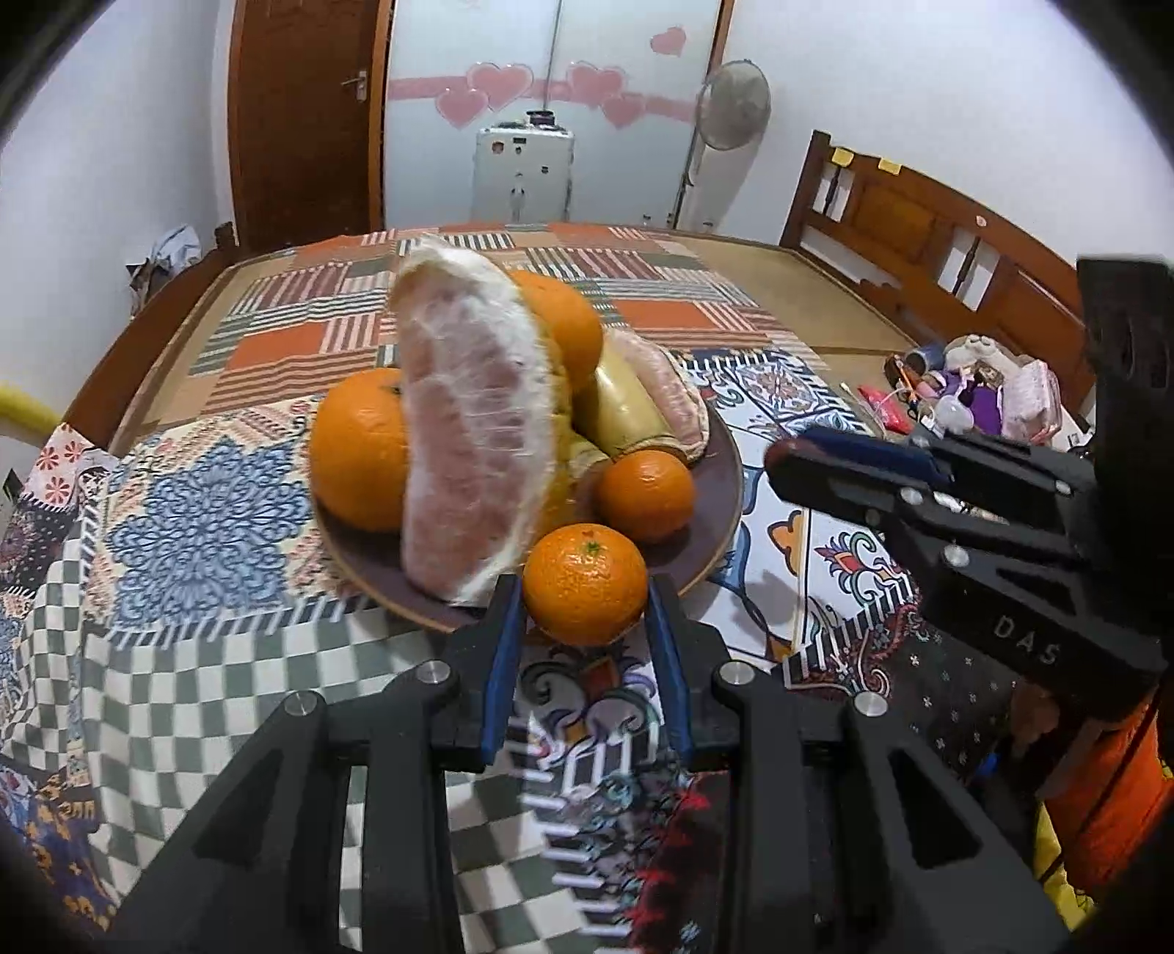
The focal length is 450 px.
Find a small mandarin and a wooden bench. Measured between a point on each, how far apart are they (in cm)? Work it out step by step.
Small mandarin: at (585, 584), depth ≈ 10.3 cm
Wooden bench: at (918, 221), depth ≈ 90.5 cm
Difference in the image plane ≈ 124.3 cm
Depth difference = 90.5 − 10.3 = 80.2 cm
Distance = √(difference in the image plane² + depth difference²) = √(124.3² + 80.2²) = 147.9 cm
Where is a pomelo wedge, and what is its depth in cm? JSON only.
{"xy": [474, 441], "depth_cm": 12.5}
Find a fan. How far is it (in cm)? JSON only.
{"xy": [731, 103], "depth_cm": 119.3}
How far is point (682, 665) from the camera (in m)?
0.080
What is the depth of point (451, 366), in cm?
12.2
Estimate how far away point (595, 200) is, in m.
1.840
